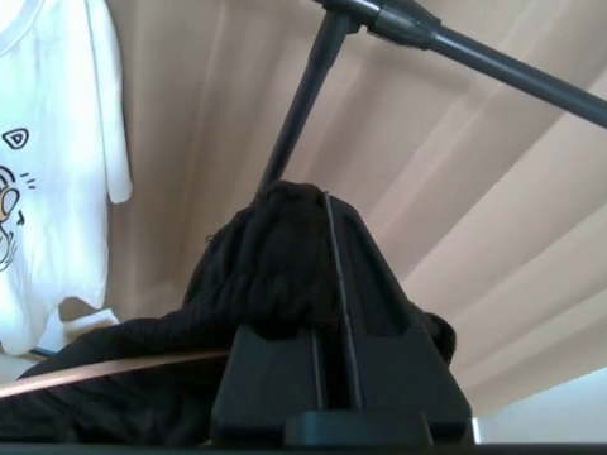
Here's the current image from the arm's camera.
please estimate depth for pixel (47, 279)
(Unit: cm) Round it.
82 cm
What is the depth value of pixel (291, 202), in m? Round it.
0.11 m
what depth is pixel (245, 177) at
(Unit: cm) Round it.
74 cm
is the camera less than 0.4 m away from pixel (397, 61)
no
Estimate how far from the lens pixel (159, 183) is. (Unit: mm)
790 mm
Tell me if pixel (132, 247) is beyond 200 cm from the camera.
no
